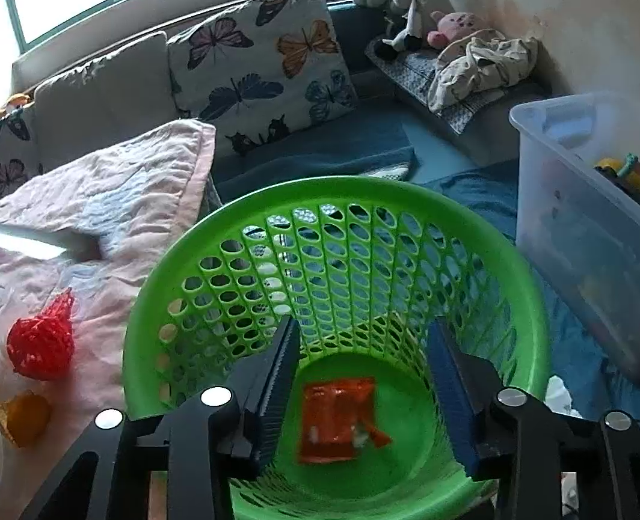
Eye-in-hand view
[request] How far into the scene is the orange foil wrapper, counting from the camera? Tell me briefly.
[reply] Around 387 millimetres.
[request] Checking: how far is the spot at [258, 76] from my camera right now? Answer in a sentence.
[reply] The camera is 1039 millimetres from the spot at [258, 76].
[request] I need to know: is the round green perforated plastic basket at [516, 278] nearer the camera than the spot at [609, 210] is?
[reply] Yes
